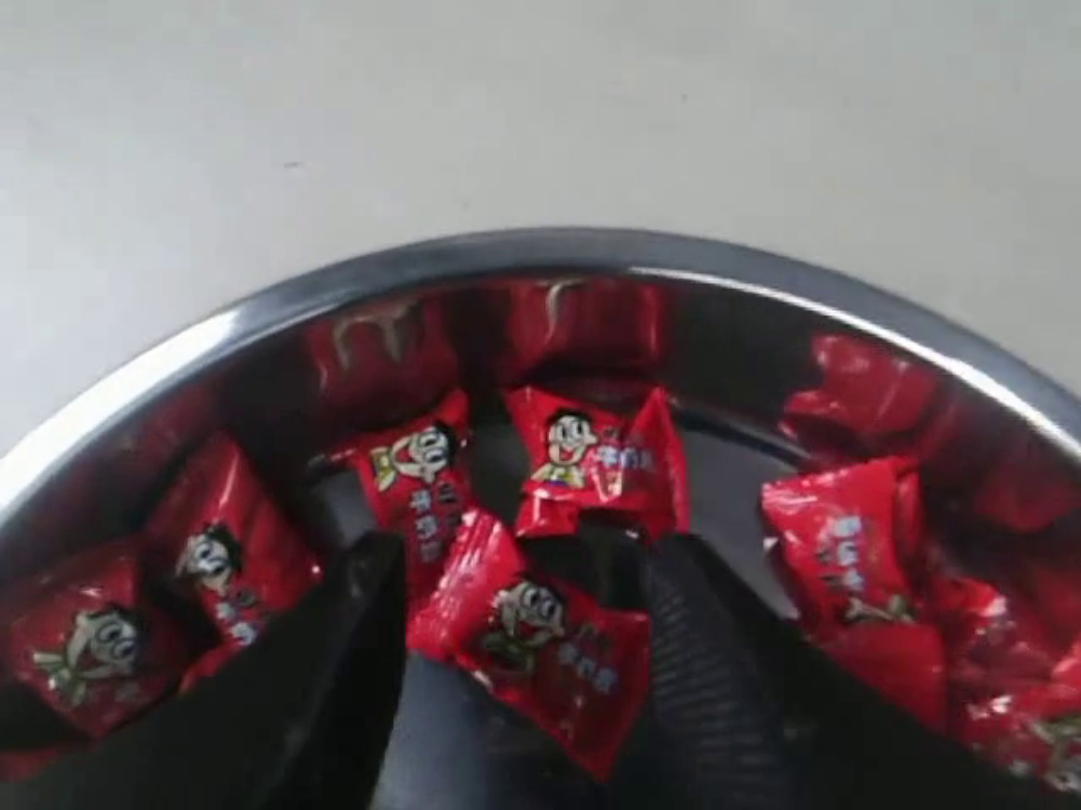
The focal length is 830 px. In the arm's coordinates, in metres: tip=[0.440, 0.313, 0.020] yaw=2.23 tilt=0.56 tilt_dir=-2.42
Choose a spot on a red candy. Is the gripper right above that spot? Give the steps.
Red candy: pixel (564, 658)
Spot straight below the gripper: (536, 583)
Offset right in the picture ≈ 0.005 m
Offset up in the picture ≈ -0.013 m
Picture right, in the arm's axes = (cos(yaw), sin(yaw)) = (cos(2.23), sin(2.23)) = (-0.612, 0.790)
Picture up, in the arm's axes = (-sin(yaw), cos(yaw)) = (-0.790, -0.612)
Move = offset right * picture right + offset up * picture up = 0.005 * (-0.612, 0.790) + (-0.013) * (-0.790, -0.612) = (0.007, 0.012) m
Goal = tip + move = (0.440, 0.313) + (0.007, 0.012) = (0.447, 0.325) m
Distance to move = sqrt(0.007^2 + 0.012^2) = 0.014 m
Lined up (within 0.02 m)? 0.014 < 0.02, so yes
